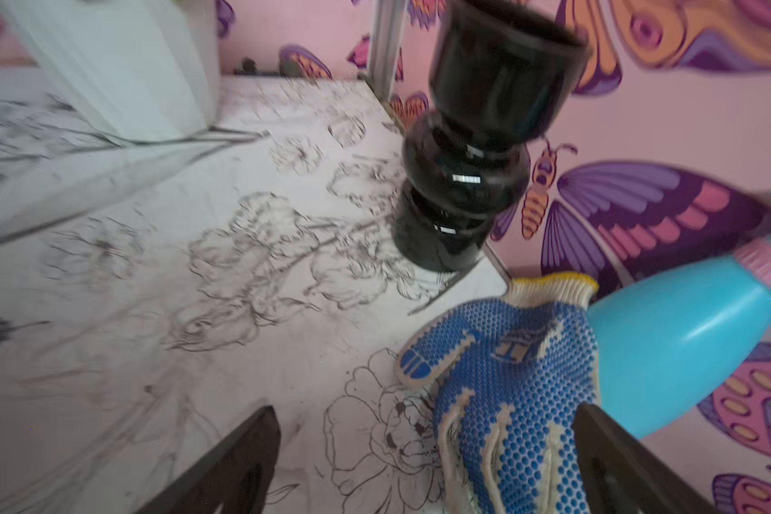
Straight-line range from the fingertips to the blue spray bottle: 17 cm.
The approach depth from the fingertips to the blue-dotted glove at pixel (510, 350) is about 11 cm.
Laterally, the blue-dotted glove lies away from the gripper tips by 6 cm to the right.
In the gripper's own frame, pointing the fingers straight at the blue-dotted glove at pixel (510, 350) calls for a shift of 6 cm to the right and 7 cm down.
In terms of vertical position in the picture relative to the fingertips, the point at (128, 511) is further down.
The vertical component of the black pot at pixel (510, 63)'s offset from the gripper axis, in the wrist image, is 10 cm up.
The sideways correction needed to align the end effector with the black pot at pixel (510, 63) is 4 cm to the right.
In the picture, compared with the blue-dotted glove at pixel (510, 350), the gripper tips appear lower.
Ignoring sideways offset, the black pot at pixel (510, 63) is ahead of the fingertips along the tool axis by 12 cm.
